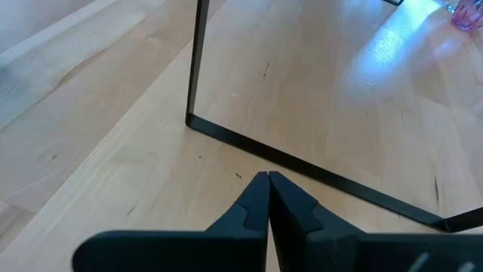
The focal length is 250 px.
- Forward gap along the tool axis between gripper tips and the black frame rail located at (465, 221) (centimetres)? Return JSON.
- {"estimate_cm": 4.7}
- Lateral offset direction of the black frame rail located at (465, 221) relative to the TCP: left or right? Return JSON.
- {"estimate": "right"}
